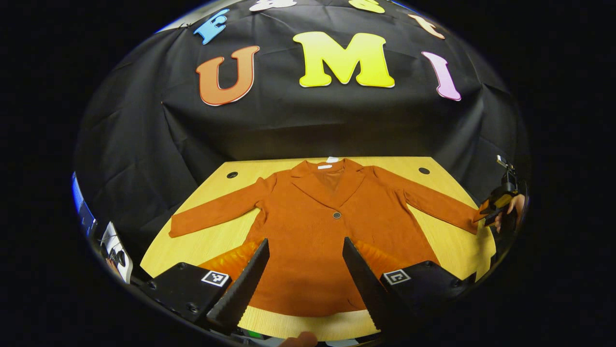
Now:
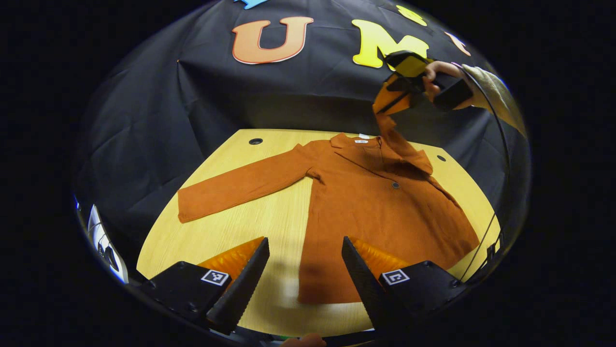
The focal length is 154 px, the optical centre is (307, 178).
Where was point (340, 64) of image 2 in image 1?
[289, 91]
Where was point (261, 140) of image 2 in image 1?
[236, 173]
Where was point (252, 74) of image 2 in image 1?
[219, 115]
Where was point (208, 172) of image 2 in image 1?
[194, 202]
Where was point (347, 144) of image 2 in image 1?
[307, 172]
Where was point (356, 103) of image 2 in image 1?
[314, 128]
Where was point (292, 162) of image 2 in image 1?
[251, 194]
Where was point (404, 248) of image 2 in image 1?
[319, 280]
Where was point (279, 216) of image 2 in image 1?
[227, 239]
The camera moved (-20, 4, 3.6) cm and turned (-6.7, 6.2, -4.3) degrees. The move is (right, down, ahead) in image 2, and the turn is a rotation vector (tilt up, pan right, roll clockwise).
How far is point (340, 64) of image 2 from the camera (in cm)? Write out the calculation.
In image 1: (289, 91)
Lens distortion: too large to triangulate
Depth by eye ≈ 38.1 cm
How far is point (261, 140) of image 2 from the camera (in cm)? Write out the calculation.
In image 1: (236, 173)
Lens distortion: too large to triangulate
Depth by eye ≈ 56.6 cm
